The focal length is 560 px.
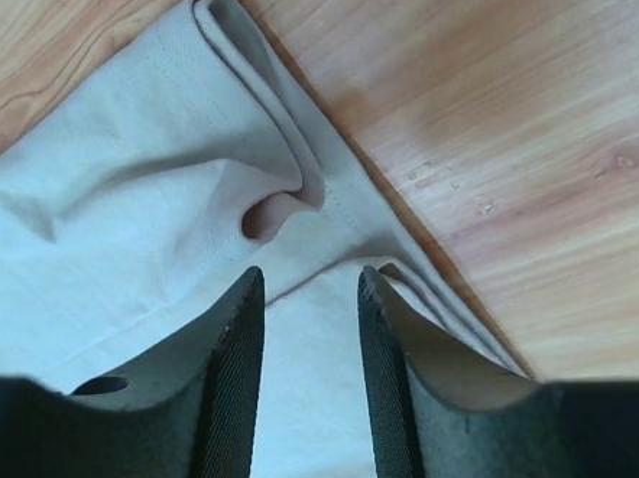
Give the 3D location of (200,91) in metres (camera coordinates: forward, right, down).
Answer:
(0.169, -0.037, -0.045)

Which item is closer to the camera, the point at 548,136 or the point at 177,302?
the point at 548,136

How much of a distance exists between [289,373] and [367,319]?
13.1cm

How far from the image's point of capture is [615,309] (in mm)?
177

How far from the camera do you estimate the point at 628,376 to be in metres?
0.189

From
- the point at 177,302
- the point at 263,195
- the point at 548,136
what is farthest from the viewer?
the point at 177,302

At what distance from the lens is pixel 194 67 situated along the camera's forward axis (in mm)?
163

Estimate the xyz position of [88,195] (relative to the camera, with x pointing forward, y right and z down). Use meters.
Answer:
(0.210, -0.087, -0.016)

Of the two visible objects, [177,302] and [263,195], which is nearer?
[263,195]

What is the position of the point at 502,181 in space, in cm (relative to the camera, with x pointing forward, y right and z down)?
(16.5, 5.4, -1.7)

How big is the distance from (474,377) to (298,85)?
0.113 meters

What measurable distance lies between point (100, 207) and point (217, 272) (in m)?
0.051

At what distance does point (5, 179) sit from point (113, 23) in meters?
0.084

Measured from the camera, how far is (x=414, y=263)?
0.188 m

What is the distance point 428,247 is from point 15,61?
0.539 feet

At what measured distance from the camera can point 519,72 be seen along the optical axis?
0.146 m

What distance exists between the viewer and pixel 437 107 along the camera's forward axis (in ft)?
0.521

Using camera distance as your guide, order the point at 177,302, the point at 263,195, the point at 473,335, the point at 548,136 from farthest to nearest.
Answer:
the point at 177,302 > the point at 473,335 > the point at 263,195 > the point at 548,136

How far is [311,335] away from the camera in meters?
0.228

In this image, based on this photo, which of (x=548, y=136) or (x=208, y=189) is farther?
(x=208, y=189)

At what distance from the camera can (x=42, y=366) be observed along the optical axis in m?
0.308

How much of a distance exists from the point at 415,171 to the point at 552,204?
0.041m

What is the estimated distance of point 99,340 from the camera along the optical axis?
278 mm
